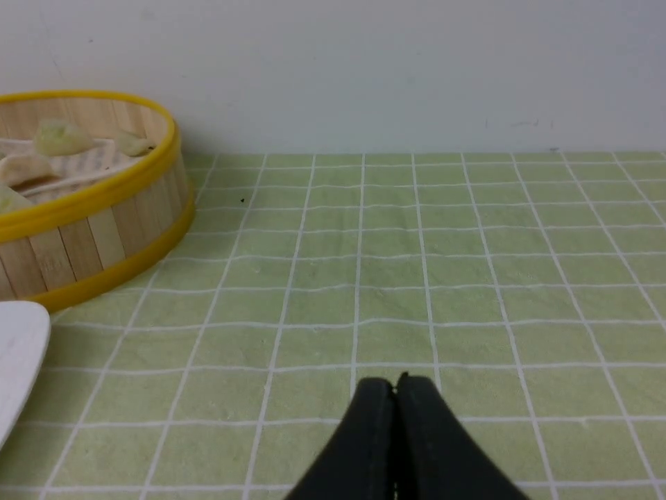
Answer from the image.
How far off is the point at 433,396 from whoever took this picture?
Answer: Roughly 10.3 centimetres
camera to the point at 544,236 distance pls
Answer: Roughly 46.6 centimetres
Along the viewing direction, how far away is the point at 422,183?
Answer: Roughly 55.4 centimetres
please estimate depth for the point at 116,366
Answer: Roughly 36.9 centimetres
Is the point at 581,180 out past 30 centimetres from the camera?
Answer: Yes
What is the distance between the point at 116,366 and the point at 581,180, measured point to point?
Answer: Roughly 40.5 centimetres
